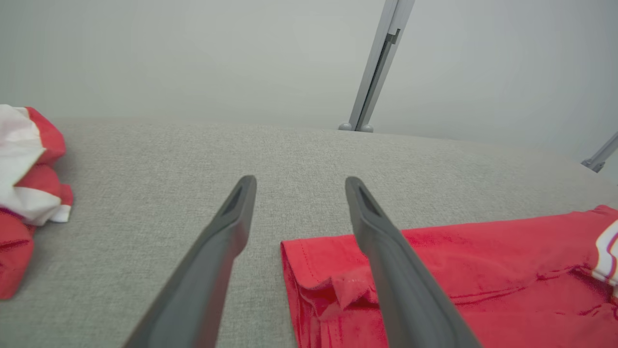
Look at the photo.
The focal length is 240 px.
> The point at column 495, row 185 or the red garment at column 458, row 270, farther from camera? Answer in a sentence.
Seen from the camera, of the point at column 495, row 185 and the red garment at column 458, row 270 the further one is the point at column 495, row 185.
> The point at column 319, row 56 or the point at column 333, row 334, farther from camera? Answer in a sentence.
Seen from the camera, of the point at column 319, row 56 and the point at column 333, row 334 the further one is the point at column 319, row 56.
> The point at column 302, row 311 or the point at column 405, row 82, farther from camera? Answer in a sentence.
Seen from the camera, of the point at column 302, row 311 and the point at column 405, row 82 the further one is the point at column 405, row 82.
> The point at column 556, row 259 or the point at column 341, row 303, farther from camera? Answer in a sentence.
Seen from the camera, of the point at column 556, row 259 and the point at column 341, row 303 the further one is the point at column 556, row 259.
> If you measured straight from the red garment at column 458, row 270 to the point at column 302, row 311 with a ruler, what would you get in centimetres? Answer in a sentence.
The point at column 302, row 311 lies at a distance from the red garment at column 458, row 270 of about 12.7 centimetres.
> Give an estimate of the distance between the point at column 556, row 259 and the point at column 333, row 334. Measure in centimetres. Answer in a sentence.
As the crow flies, the point at column 556, row 259 to the point at column 333, row 334 is 22.9 centimetres.
